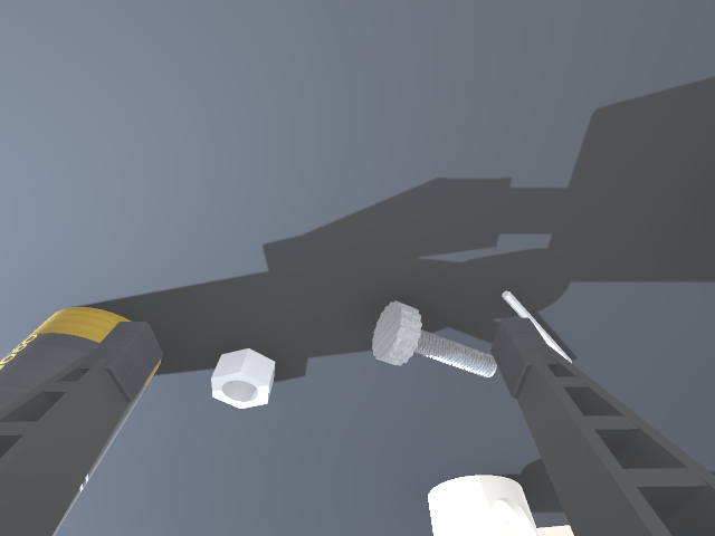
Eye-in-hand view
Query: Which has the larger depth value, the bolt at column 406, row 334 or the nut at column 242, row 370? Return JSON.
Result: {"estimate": "nut"}
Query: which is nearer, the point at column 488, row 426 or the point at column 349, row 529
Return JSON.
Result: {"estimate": "point at column 488, row 426"}
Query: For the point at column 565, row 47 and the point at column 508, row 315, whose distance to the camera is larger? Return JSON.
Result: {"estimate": "point at column 508, row 315"}
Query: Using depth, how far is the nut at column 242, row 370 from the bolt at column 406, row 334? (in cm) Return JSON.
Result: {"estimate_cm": 7.6}
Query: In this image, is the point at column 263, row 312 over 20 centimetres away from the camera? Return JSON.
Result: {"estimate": false}
